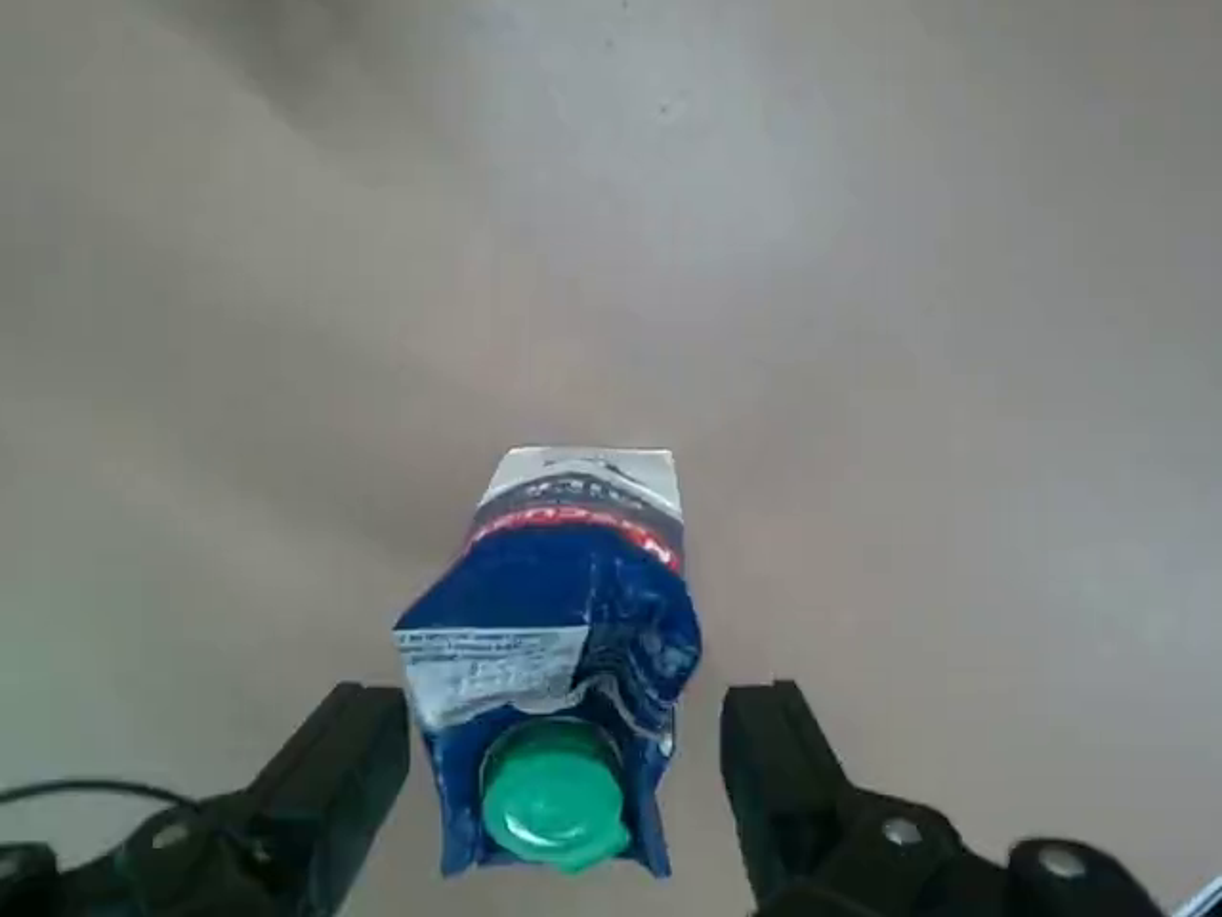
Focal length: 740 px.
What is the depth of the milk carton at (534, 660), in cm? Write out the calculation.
Actual size ≈ 5.7 cm
Edge pixels: (403, 660), (695, 662)
Size in the image = √((695 - 403)² + (662 - 660)²) = 292 px
Distance from the camera = focal length × actual size / size in the image = 740 × 5.7 / 292 = 14.4 cm
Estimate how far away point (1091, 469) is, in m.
0.340
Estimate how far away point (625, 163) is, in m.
0.316
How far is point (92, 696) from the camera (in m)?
0.354
